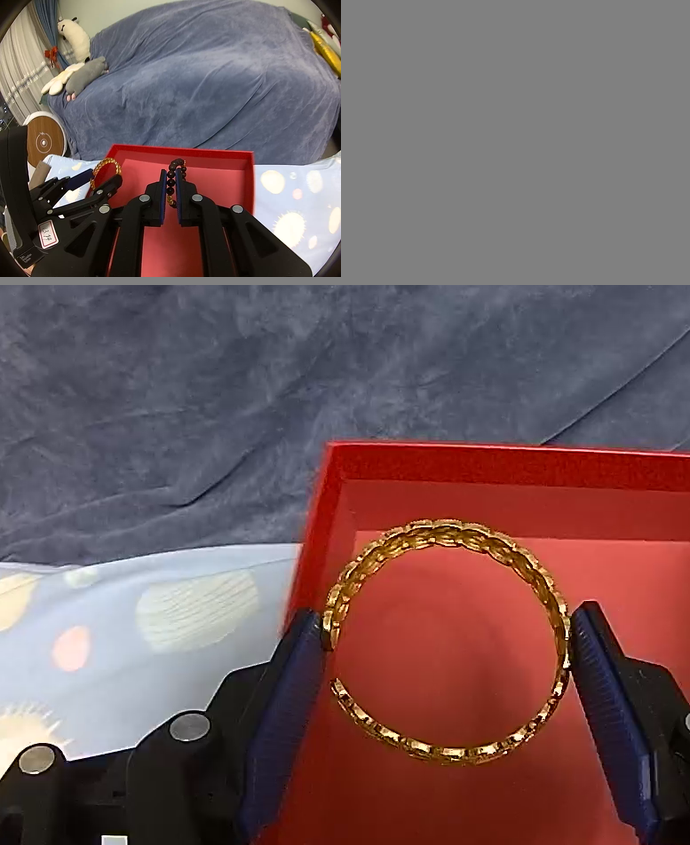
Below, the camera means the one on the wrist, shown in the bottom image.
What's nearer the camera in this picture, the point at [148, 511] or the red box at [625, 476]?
The red box at [625, 476].
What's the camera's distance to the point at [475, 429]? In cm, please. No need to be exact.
Roughly 58 centimeters.
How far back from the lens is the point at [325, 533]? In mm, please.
Roughly 165 millimeters.
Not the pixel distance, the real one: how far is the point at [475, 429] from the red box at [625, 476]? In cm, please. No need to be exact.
Roughly 44 centimeters.
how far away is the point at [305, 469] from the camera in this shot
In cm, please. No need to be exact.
Roughly 66 centimeters.
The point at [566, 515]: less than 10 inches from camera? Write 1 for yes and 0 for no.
1
